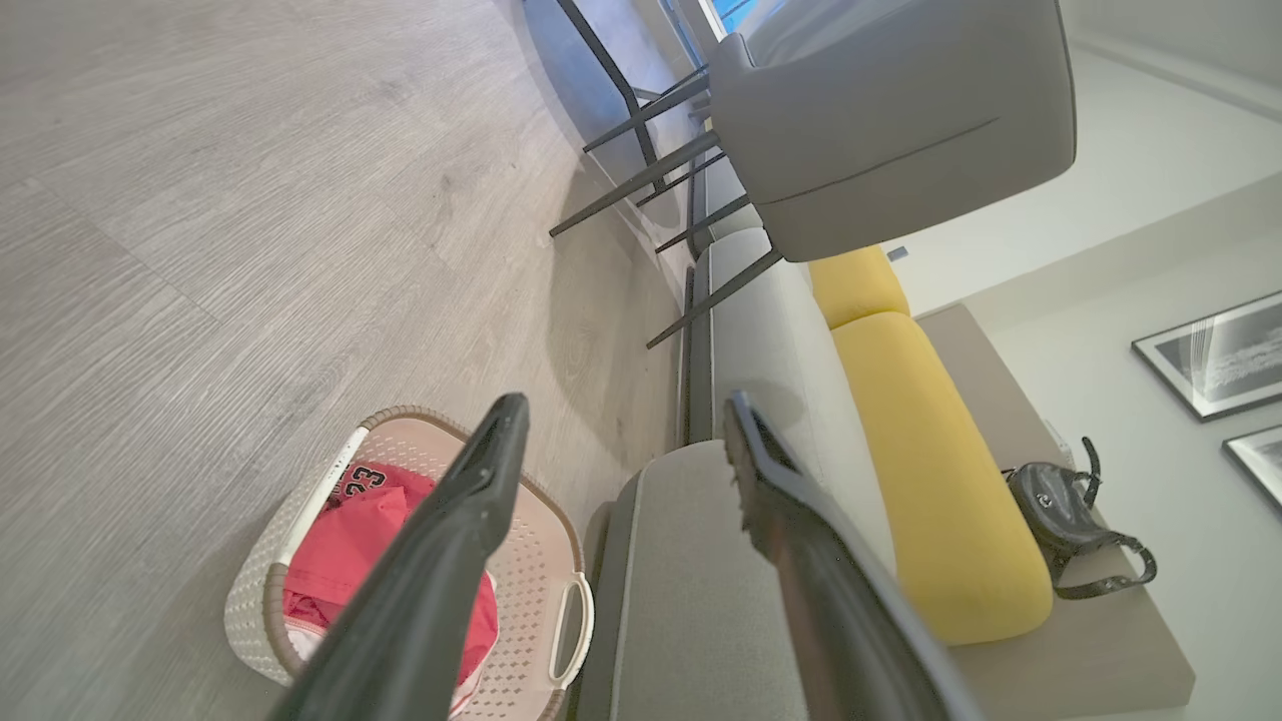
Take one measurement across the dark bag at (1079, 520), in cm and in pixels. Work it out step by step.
Physical size ≈ 38.1 cm
Opposite edges: (1054, 465), (1112, 591)
Size in the image = √((1112 - 1054)² + (591 - 465)²) = 139 px
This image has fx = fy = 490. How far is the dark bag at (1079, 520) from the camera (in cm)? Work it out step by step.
Distance from the camera = focal length · physical size / size in the image = 490 · 38.1 / 139 = 134.3 cm
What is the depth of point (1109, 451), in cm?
166.5
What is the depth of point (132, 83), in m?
0.483
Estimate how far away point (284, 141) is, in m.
0.613
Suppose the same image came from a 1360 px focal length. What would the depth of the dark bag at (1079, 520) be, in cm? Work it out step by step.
Distance from the camera = focal length · physical size / size in the image = 1360 · 38.1 / 139 = 372.8 cm
